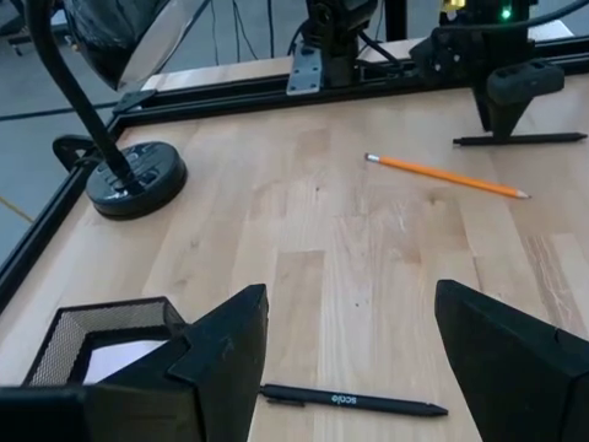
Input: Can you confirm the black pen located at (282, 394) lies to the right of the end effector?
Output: no
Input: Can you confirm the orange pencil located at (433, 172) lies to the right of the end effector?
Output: yes
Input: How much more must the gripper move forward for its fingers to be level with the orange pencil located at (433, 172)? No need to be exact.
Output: 35 cm
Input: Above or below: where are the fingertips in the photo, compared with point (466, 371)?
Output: above
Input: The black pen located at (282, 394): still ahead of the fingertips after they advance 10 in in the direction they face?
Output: no
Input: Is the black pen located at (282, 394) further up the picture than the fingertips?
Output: no
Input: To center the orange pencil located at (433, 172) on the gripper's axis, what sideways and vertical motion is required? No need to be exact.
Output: 13 cm to the right; 4 cm down
